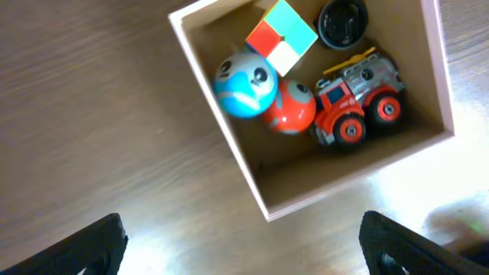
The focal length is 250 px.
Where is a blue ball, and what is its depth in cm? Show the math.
Pixel: (244, 82)
Opposite edges: (223, 62), (267, 107)
Size in pixels = √((267 − 223)² + (107 − 62)²) = 63 px
Actual size ≈ 5.5 cm
Depth = focal length × actual size / size in pixels = 250 × 5.5 / 63 = 21.8 cm
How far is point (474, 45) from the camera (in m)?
0.300
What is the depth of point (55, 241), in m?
0.329
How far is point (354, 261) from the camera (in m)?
0.380
